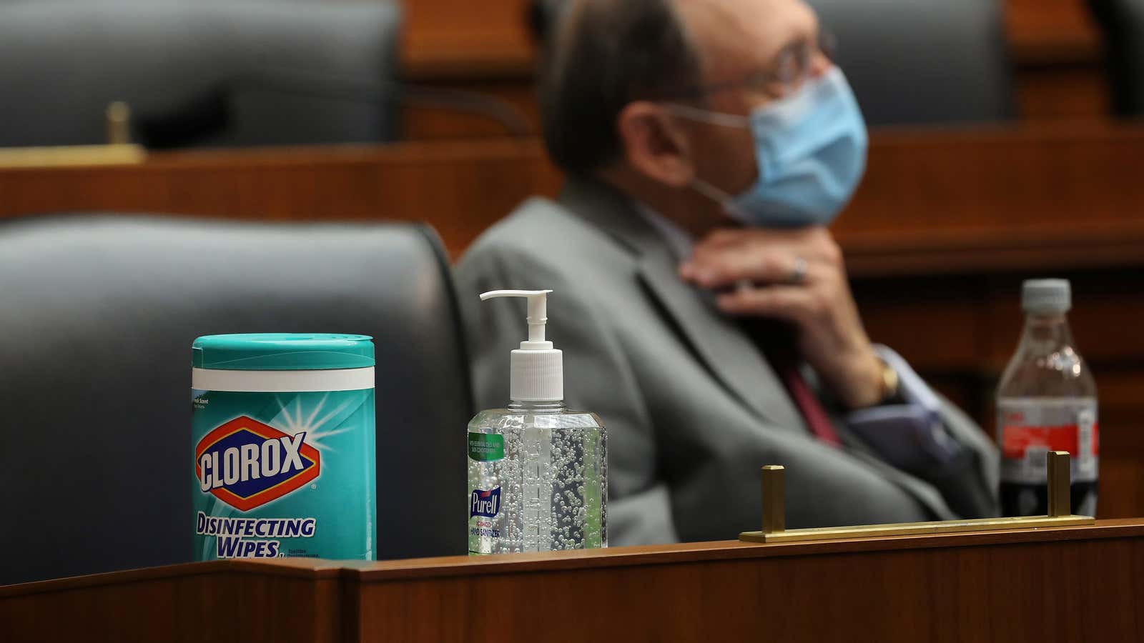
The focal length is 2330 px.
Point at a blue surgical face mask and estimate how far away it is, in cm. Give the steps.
Location: (796, 154)
Opposite edges: (730, 216), (856, 102)
Size in the image = √((856 − 730)² + (216 − 102)²) = 170 px
True size ≈ 14.8 cm
Distance from the camera = focal length × true size ÷ size in the image = 2330 × 14.8 ÷ 170 = 202.8 cm
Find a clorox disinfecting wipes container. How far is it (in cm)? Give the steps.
Location: (283, 446)
Opposite edges: (278, 334), (289, 556)
Size in the image = √((289 − 278)² + (556 − 334)²) = 222 px
True size ≈ 12.1 cm
Distance from the camera = focal length × true size ÷ size in the image = 2330 × 12.1 ÷ 222 = 127.0 cm
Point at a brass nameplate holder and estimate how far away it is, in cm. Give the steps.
Location: (938, 526)
Opposite edges: (739, 536), (1090, 516)
Size in the image = √((1090 − 739)² + (536 − 516)²) = 352 px
True size ≈ 18.8 cm
Distance from the camera = focal length × true size ÷ size in the image = 2330 × 18.8 ÷ 352 = 124.4 cm
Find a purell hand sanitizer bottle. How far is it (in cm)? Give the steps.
Location: (537, 458)
Opposite edges: (532, 291), (539, 549)
Size in the image = √((539 − 532)² + (549 − 291)²) = 258 px
True size ≈ 14.8 cm
Distance from the camera = focal length × true size ÷ size in the image = 2330 × 14.8 ÷ 258 = 133.7 cm
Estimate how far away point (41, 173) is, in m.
2.626
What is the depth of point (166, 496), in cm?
154.3
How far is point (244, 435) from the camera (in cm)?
125.7
